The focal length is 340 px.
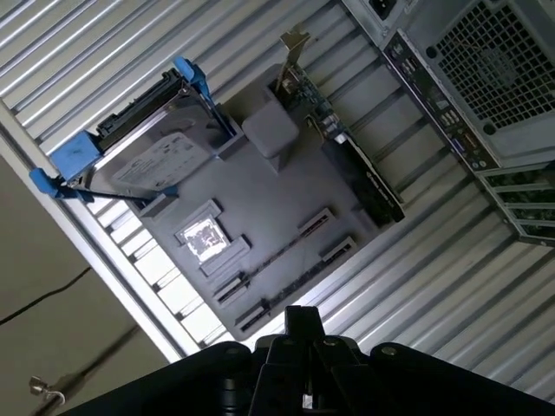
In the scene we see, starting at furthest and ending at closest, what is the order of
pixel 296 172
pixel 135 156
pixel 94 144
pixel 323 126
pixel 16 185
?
pixel 16 185 > pixel 296 172 > pixel 323 126 > pixel 135 156 > pixel 94 144

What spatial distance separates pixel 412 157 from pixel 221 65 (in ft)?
0.731

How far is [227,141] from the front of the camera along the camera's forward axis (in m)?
0.319

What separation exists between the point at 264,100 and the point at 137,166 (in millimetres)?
160

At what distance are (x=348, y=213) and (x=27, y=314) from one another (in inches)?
50.27

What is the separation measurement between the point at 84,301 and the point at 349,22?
1196 mm

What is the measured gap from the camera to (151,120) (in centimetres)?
20.8

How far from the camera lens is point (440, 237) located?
0.363 meters

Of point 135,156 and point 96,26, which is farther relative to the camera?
point 96,26

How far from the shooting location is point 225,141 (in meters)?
0.333

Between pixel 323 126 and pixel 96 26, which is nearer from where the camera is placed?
pixel 323 126

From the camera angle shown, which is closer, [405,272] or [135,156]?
[135,156]

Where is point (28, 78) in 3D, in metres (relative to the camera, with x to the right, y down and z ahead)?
(-0.263, -0.141, 0.357)

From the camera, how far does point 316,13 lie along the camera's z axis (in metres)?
0.357

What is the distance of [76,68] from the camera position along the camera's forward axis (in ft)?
1.171

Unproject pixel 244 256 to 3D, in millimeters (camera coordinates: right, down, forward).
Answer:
(-35, 46, 352)

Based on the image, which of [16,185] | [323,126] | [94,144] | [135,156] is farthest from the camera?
[16,185]

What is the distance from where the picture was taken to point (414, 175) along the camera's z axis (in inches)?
14.23

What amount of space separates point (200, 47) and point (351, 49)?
0.520 feet

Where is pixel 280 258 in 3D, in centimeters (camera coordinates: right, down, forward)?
(0.3, 4.9, 35.4)

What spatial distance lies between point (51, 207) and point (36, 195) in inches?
0.79

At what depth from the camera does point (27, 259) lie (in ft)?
3.771

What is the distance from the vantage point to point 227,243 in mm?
345
